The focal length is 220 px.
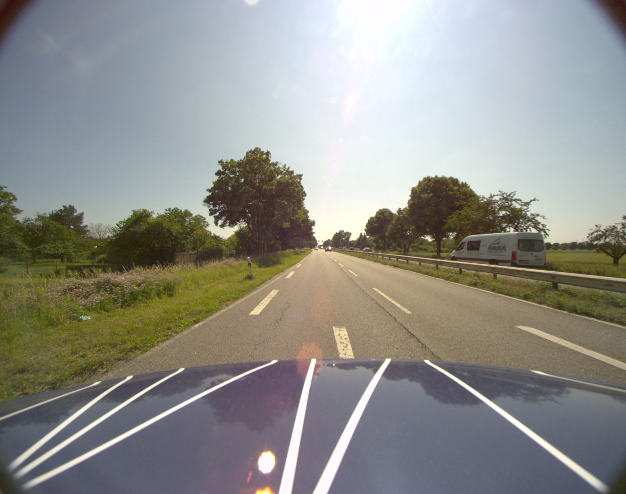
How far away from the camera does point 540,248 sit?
12.0 metres

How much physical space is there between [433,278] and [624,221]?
36197 millimetres

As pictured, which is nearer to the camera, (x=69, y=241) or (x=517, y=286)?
(x=517, y=286)

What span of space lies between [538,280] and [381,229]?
69872 mm

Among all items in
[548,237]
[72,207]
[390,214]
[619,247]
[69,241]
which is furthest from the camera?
[390,214]

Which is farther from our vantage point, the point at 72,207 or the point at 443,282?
the point at 72,207

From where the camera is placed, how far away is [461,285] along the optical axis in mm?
8630

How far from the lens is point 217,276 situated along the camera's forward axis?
34.7 feet

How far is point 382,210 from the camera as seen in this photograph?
249 feet

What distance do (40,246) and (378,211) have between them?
7831 cm

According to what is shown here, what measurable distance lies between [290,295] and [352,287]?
266 centimetres

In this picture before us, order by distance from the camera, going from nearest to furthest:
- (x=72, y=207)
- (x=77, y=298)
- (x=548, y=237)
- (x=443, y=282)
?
(x=77, y=298), (x=443, y=282), (x=548, y=237), (x=72, y=207)

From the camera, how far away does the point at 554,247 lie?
40.2 ft

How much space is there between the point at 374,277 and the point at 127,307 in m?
9.82

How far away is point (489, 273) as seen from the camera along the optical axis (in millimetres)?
8147

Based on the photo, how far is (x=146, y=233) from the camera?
17.4 m

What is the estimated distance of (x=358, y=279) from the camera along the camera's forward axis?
10.6m

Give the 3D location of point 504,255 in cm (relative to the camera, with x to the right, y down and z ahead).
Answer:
(1231, 36, 1421)

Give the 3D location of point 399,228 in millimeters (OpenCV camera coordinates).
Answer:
(18710, -4616, 48410)

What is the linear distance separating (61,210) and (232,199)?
56491mm

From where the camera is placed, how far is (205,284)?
30.7ft

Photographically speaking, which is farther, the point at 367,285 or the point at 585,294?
the point at 367,285

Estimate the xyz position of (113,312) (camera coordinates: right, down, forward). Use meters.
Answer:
(-4.86, 1.53, 5.33)
